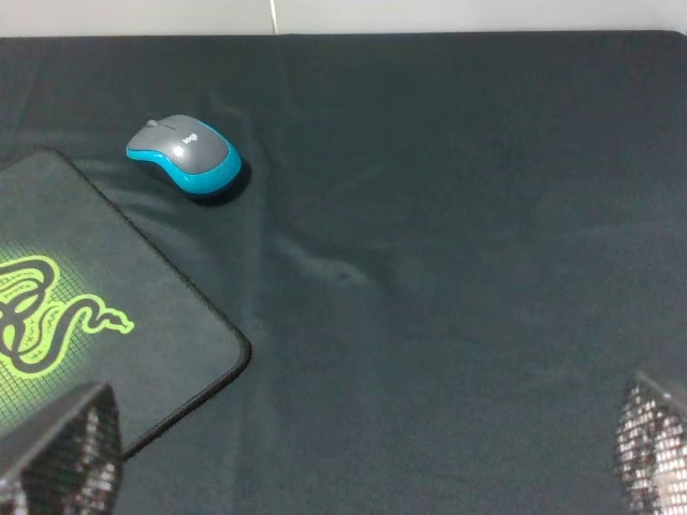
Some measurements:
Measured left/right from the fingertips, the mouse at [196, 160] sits 10.6 cm left.
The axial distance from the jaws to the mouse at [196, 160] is 35.8 cm.
